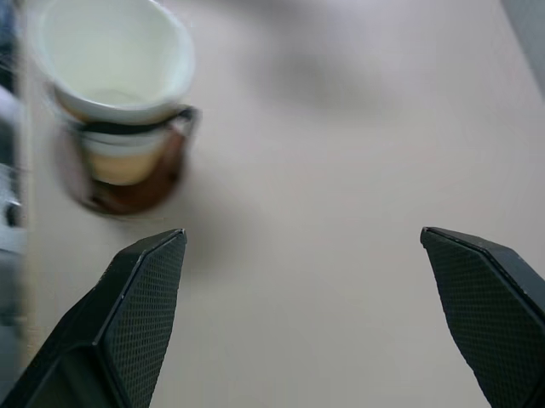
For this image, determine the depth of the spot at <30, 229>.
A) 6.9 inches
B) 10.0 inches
B
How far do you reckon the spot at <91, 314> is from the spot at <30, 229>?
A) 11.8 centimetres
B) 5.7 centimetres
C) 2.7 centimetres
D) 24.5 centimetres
D
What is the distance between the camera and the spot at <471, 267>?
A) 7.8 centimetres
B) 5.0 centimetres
A
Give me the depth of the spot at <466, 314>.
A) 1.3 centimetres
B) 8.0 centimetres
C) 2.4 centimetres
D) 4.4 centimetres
B
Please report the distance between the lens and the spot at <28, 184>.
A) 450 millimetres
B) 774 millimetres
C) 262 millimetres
C
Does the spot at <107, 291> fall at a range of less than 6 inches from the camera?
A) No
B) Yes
B
